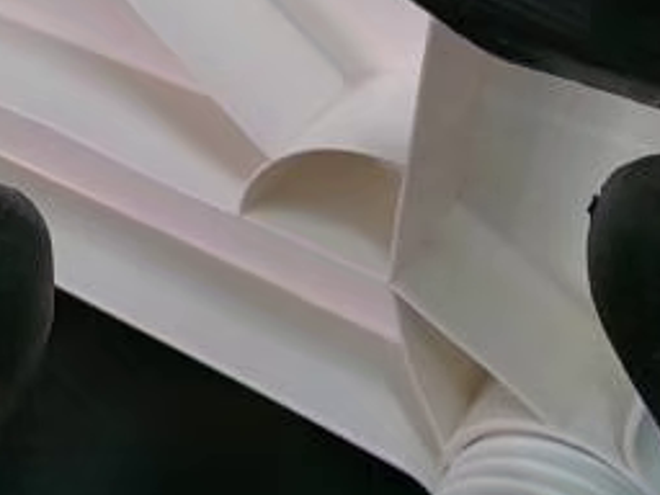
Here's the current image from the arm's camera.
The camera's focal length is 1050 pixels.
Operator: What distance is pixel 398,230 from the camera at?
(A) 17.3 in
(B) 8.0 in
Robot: B
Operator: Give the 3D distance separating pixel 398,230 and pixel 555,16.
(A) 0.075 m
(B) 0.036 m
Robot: A
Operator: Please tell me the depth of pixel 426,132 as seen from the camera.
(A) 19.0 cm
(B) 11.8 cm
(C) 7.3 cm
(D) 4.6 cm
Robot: A
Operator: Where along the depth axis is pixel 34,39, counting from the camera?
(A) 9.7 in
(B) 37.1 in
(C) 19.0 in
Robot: A
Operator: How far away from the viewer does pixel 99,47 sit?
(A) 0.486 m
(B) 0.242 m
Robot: B
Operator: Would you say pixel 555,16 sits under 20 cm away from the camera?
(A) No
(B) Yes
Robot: B
